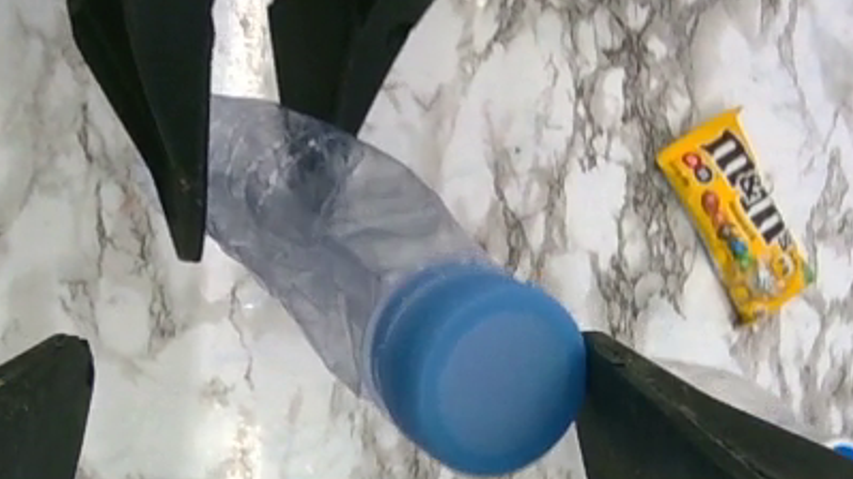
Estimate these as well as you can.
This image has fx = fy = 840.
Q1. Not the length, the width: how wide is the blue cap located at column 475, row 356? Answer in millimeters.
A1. Somewhere near 35 millimeters.

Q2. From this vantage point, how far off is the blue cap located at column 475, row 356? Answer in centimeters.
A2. Depth: 12.7 centimeters.

